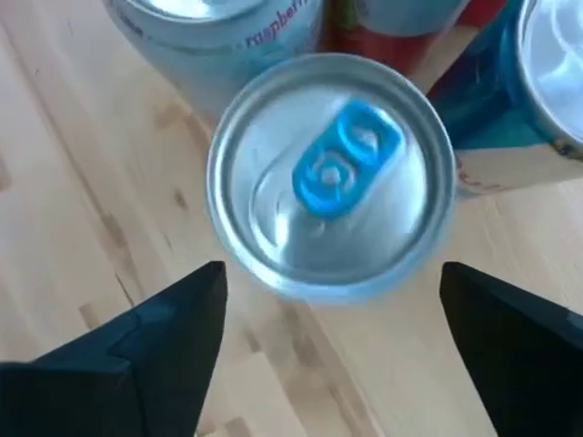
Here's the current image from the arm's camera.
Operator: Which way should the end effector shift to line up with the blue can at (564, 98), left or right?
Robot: The answer is right.
